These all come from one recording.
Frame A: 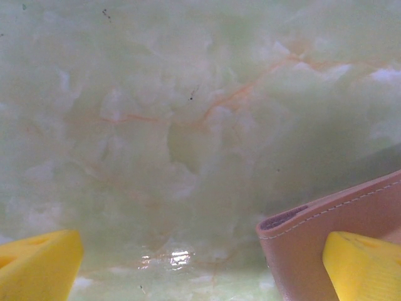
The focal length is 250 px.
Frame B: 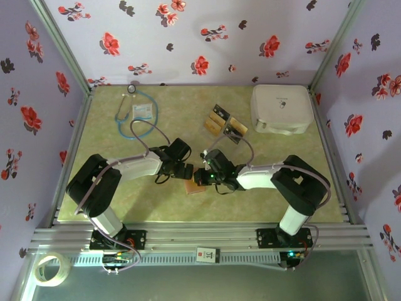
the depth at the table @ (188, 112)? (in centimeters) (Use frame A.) 9.4 cm
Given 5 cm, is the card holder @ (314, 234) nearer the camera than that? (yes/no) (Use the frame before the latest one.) no
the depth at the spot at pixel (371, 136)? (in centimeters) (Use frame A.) 9.7 cm
